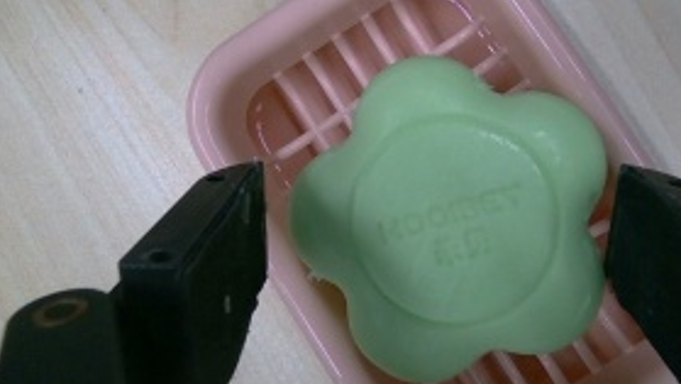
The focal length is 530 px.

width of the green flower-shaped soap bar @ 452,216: 6 cm
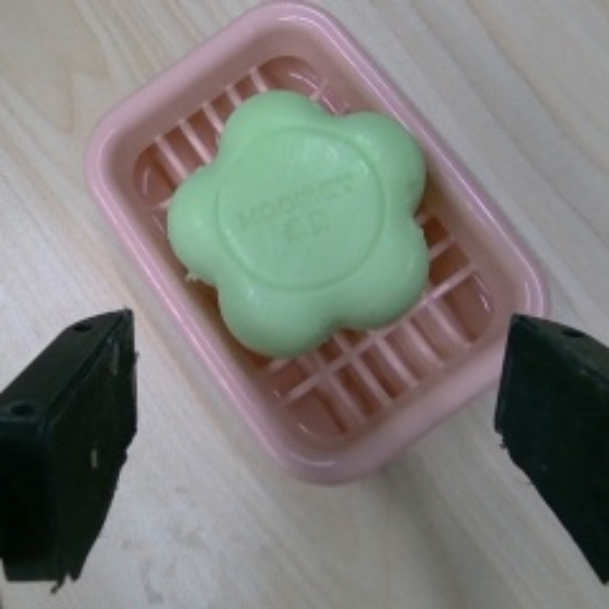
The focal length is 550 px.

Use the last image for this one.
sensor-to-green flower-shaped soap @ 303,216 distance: 13 cm
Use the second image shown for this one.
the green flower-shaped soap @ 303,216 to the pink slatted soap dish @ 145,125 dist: 6 cm
